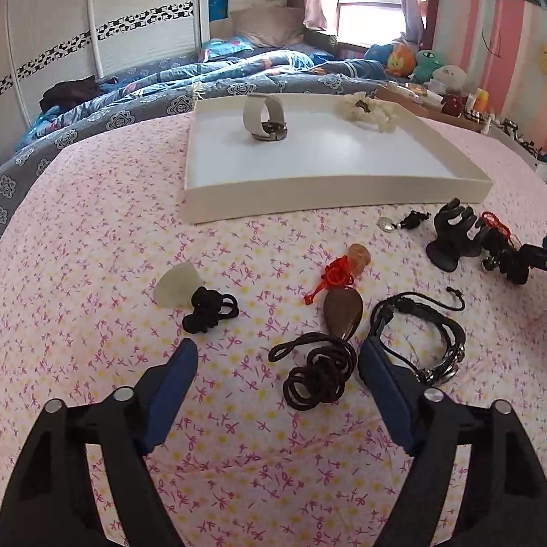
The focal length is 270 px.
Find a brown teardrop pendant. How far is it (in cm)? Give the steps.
Pixel: (343, 307)
Edges: (323, 313), (362, 313)
Span in the image = 362 − 323 = 39 px
Physical span ≈ 2.3 cm
Depth = focal length × physical span / span in the image = 270 × 2.3 / 39 = 15.9 cm
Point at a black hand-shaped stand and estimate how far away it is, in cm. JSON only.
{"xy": [453, 243], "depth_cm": 17.7}
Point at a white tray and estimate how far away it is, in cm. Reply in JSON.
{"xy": [331, 161], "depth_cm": 26.4}
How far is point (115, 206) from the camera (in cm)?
21.6
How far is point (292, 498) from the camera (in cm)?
9.4
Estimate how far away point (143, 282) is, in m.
0.166
